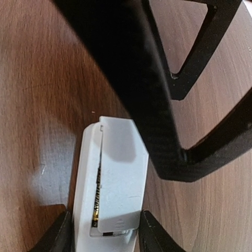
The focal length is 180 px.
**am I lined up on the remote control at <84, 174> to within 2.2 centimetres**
no

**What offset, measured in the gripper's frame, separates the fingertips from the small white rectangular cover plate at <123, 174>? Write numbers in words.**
one centimetre right / three centimetres up / one centimetre forward

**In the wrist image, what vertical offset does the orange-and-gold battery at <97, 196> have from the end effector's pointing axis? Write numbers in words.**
two centimetres up

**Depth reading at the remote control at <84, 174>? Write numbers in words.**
nine centimetres

